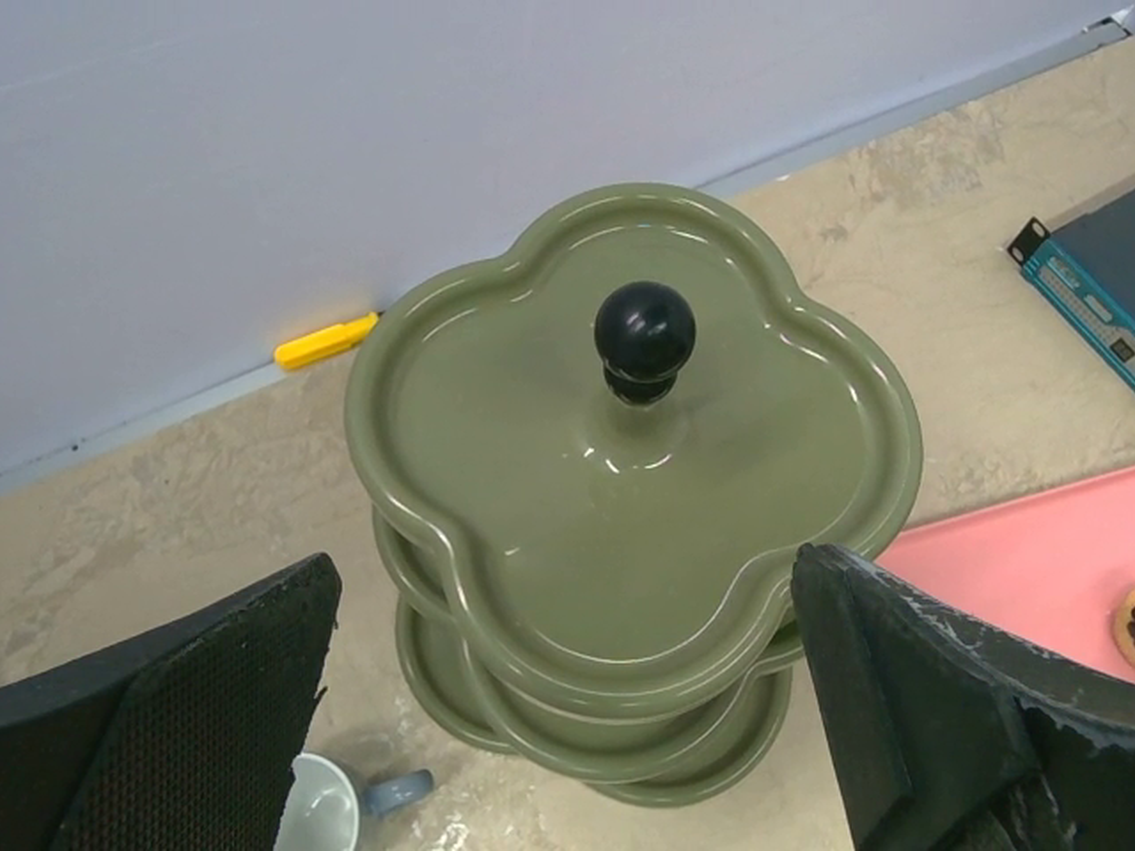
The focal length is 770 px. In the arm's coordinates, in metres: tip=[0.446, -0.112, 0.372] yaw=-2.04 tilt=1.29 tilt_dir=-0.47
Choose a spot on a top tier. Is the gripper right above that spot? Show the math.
Top tier: pixel (630, 424)
Spot straight below the gripper: (587, 661)
Gap right in the image ≈ 0.014 m
Gap up in the image ≈ 0.082 m
Image right, in the arm's axes = (cos(yaw), sin(yaw)) = (cos(-2.04), sin(-2.04)) = (-0.452, -0.892)
Image up, in the arm's axes = (-sin(yaw), cos(yaw)) = (0.892, -0.452)
Move = gap right * image right + gap up * image up = 0.014 * (-0.452, -0.892) + 0.082 * (0.892, -0.452) = (0.067, -0.050) m
Goal = tip + move = (0.446, -0.112) + (0.067, -0.050) = (0.513, -0.162) m
Distance to move = sqrt(0.067^2 + (-0.050)^2) = 0.084 m
Lined up (within 0.02 m)? 0.084 >= 0.02, so no
